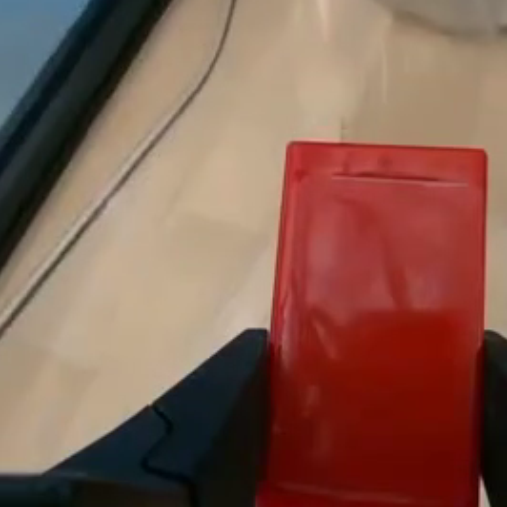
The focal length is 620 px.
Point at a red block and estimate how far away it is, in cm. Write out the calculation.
Pixel: (378, 355)
Edge pixels: (269, 332), (483, 343)
Size in pixels = sqrt((483 - 269)^2 + (343 - 332)^2) = 214 px
Physical size ≈ 3.4 cm
Distance = focal length * physical size / size in pixels = 620 * 3.4 / 214 = 9.9 cm
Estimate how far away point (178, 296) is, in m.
0.219
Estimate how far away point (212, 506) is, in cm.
6.5
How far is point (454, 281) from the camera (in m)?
0.100
